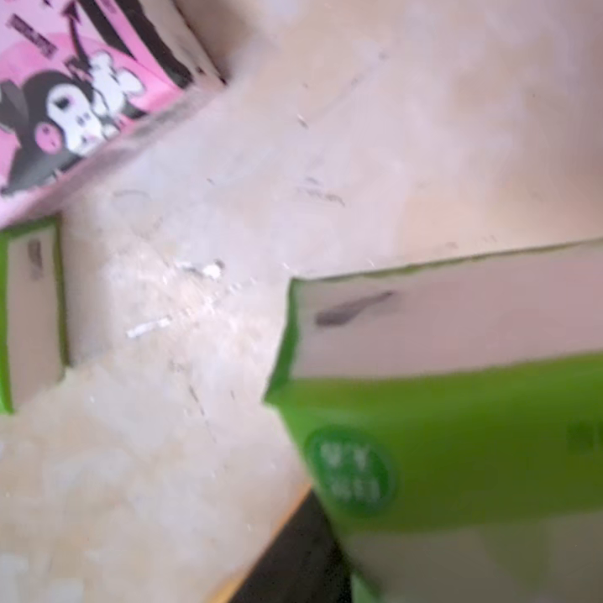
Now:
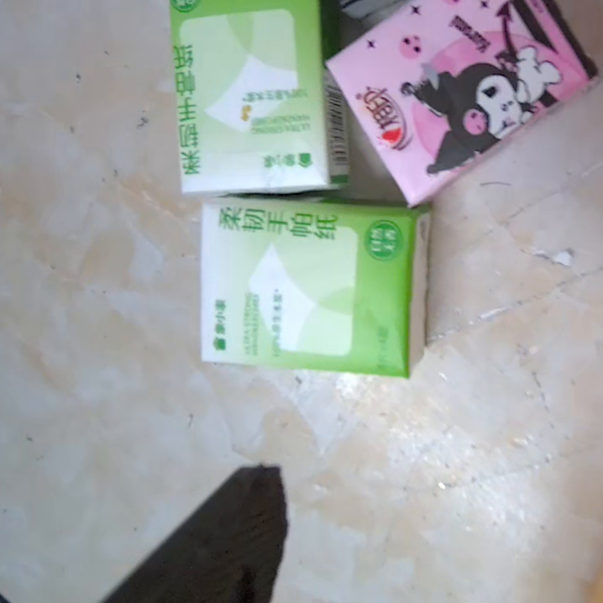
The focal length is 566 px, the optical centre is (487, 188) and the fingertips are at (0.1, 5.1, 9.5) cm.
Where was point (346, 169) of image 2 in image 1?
out of view
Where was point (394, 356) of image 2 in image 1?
out of view
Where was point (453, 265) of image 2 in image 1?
[91, 282]
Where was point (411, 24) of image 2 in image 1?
out of view
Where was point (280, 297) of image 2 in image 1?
out of view
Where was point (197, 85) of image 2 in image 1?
out of view
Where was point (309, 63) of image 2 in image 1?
out of view
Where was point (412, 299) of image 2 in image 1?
[10, 330]
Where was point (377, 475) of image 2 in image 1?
[32, 501]
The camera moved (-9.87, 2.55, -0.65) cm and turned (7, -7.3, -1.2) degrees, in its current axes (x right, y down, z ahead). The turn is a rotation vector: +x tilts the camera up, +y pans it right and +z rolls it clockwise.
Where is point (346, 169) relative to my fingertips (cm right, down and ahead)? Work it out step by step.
Same point in image 1: out of view, so can't triangulate
Estimated depth ≈ 20.6 cm
Right of the camera = (x − centre x) × depth / focal length = (346 − 487) × 20.6 / 566 = -5.1 cm
Down from the camera = (y − centre y) × depth / focal length = (169 − 188) × 20.6 / 566 = -0.7 cm
Offset = (right, down, depth) − fingertips = (-5.1, -0.7, 20.6) − (0.1, 5.1, 9.5) = (-5.2, -5.8, 11.1) cm
Between the fingers? no
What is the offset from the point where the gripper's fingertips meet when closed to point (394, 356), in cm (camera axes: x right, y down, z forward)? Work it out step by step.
Same point in image 1: out of view, so can't triangulate
Estimated depth ≈ 18.7 cm
Right of the camera ≈ -3.1 cm
Down from the camera ≈ 5.2 cm
Offset = (right, down, depth) − fingertips = (-3.1, 5.2, 18.7) − (0.1, 5.1, 9.5) = (-3.2, 0.1, 9.2) cm
Between the fingers? no
